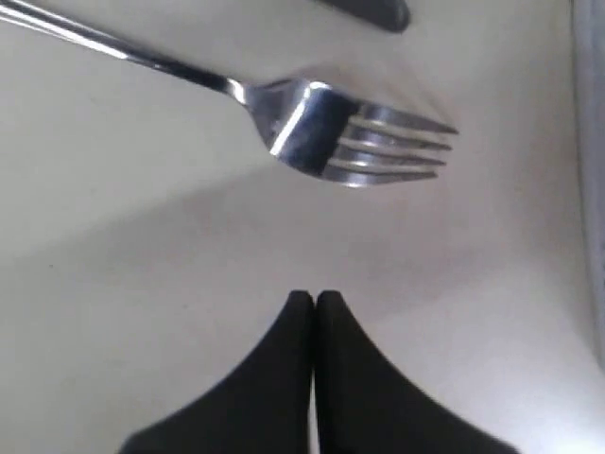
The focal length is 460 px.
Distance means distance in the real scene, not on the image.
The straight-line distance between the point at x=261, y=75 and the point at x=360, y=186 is 5.1 centimeters.
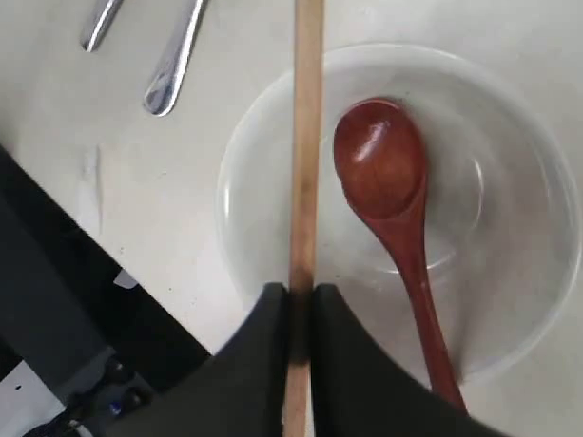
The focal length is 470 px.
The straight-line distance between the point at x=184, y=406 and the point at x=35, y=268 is 34.2 centimeters.
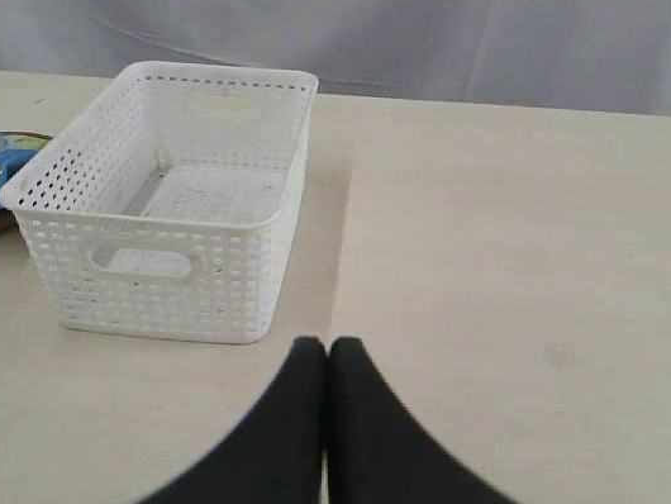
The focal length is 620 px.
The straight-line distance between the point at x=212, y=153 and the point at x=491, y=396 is 29.6 centimeters.
